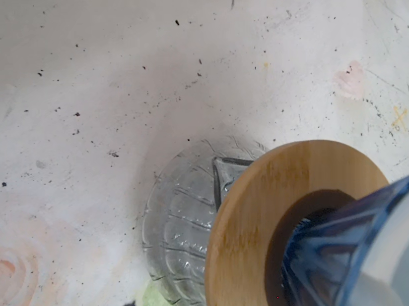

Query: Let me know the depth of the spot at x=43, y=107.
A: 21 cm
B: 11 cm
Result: A: 21 cm
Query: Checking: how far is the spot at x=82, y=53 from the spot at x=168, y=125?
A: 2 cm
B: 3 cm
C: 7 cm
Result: C: 7 cm
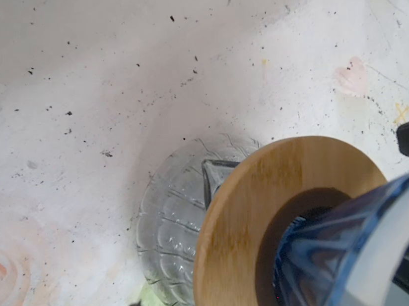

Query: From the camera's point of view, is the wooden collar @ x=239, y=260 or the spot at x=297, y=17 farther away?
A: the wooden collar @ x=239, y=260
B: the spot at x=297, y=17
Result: B: the spot at x=297, y=17
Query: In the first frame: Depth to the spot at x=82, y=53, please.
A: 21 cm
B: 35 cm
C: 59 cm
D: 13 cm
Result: A: 21 cm
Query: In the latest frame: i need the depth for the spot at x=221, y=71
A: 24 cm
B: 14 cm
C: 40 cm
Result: A: 24 cm
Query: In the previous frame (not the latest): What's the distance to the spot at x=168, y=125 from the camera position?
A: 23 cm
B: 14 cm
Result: A: 23 cm
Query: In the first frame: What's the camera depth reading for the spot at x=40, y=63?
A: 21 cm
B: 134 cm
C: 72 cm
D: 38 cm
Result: A: 21 cm
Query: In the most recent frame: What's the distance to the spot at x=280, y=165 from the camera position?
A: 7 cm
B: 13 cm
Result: B: 13 cm
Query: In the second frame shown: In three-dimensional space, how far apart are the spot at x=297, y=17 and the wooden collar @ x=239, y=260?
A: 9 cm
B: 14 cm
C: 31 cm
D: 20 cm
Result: D: 20 cm
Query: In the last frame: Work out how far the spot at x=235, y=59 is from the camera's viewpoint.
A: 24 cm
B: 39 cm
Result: A: 24 cm
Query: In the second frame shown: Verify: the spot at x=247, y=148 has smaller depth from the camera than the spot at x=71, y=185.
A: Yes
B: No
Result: B: No
